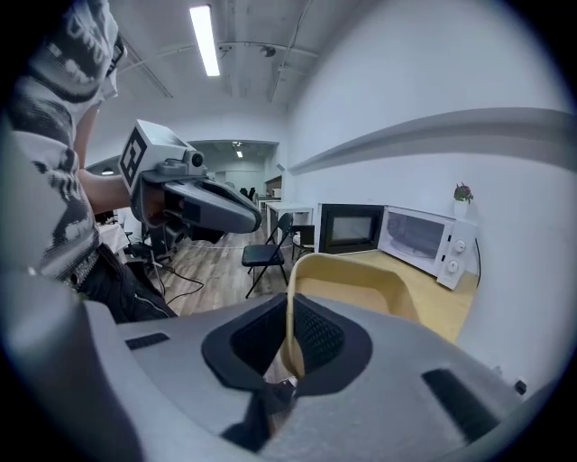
Ranking the spot at (309, 260) and the spot at (320, 159) by depth, the farther comes out as the spot at (320, 159).
Ranking the spot at (242, 272) and the spot at (279, 144) by depth, the farther comes out as the spot at (279, 144).
Ranking the spot at (283, 109) and the spot at (280, 221) by depth, the farther comes out as the spot at (283, 109).
Looking through the camera, the spot at (272, 205) is about 2.4 m away.
The direct distance between the spot at (280, 221) and the spot at (309, 260) works out to 1.4 m.
